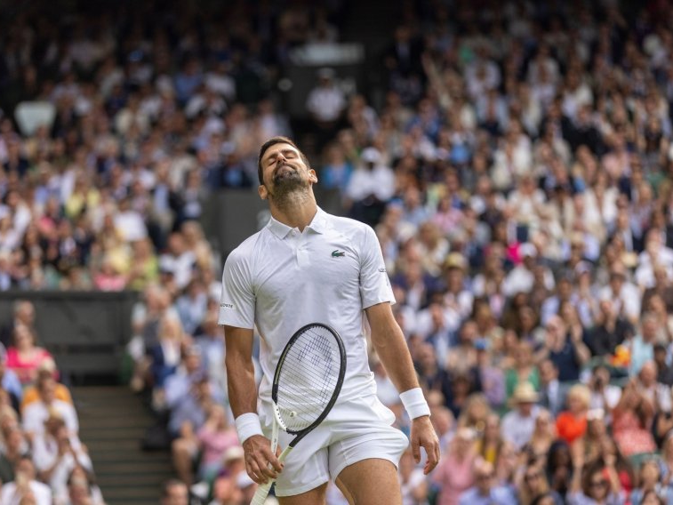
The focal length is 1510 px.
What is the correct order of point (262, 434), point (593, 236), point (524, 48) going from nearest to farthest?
point (262, 434) < point (593, 236) < point (524, 48)

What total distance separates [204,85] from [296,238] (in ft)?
49.0

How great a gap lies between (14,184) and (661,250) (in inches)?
294

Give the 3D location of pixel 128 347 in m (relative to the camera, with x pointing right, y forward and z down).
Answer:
(-2.23, 16.21, 1.02)

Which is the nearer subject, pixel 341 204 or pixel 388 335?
pixel 388 335

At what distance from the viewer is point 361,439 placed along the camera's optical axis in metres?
6.37

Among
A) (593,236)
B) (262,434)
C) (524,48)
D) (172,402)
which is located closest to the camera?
(262,434)

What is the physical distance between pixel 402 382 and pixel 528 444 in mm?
6827

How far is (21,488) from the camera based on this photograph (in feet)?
39.1

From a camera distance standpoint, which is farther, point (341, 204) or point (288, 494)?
point (341, 204)

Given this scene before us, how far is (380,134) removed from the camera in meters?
19.9

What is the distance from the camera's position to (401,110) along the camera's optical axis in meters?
21.0

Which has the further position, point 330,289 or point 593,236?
point 593,236

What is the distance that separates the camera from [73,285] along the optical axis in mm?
16658

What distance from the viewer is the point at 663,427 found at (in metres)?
13.2

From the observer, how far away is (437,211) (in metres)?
17.8

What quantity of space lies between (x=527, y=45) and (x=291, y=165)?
54.9 ft

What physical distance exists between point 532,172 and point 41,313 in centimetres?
660

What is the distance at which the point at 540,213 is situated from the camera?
1787 cm

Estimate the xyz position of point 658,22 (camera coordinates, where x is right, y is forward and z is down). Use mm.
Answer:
(5005, 23525, -3574)

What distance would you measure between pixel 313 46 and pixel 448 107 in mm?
3781

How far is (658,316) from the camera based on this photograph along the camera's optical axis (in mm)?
15024

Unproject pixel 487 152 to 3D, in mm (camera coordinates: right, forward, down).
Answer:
(1936, 19369, -1281)
